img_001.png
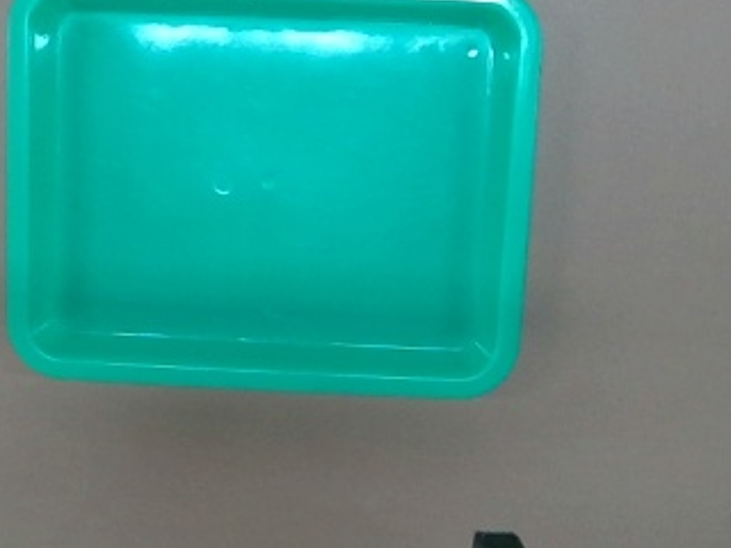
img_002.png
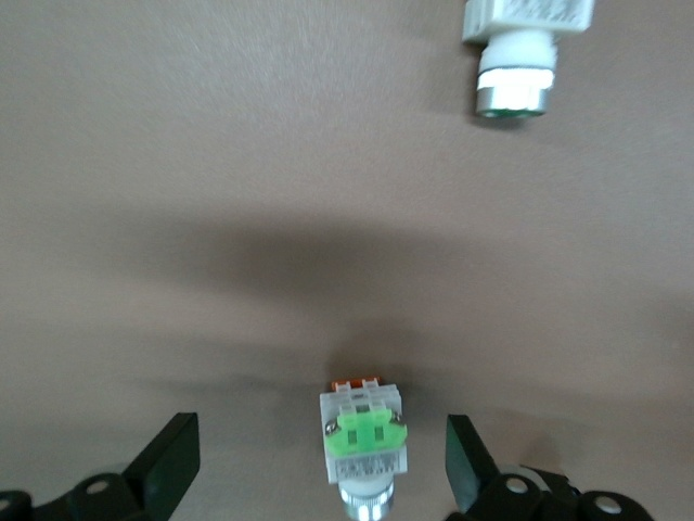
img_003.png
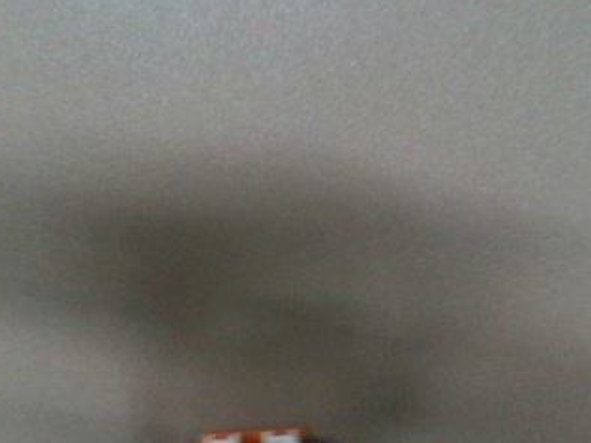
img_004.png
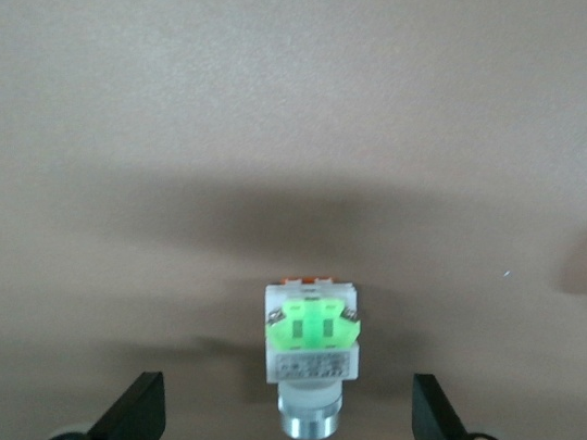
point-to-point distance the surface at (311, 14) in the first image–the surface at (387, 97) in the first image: 72 millimetres.
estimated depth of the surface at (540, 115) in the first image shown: 585 millimetres.
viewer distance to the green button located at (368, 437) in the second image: 186 millimetres.
